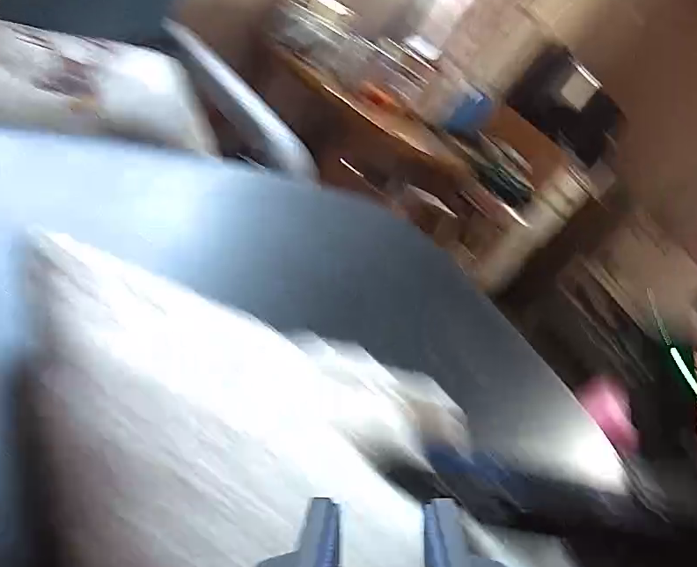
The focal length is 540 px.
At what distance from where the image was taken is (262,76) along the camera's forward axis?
1.465 m

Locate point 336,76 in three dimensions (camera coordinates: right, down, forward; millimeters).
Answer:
(-35, -531, 1315)

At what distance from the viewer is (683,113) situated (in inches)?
101.36

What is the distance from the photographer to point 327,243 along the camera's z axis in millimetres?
550

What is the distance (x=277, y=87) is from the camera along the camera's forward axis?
1520mm

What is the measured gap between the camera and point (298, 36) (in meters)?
1.306

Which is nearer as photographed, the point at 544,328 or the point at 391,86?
the point at 391,86

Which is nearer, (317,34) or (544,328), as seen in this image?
(317,34)

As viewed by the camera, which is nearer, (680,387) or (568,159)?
(680,387)

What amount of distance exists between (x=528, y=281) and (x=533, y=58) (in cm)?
121.0

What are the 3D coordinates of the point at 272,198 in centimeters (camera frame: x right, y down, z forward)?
(-7.9, -8.9, 55.6)

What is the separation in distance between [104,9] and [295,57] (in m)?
0.543

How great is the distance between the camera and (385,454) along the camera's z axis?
0.234m

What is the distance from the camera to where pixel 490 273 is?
8.367 feet

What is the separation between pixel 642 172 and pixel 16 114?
305.2 cm

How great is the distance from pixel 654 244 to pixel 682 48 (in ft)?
3.976

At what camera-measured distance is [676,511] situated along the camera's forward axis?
17.4cm

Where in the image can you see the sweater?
(181,424)
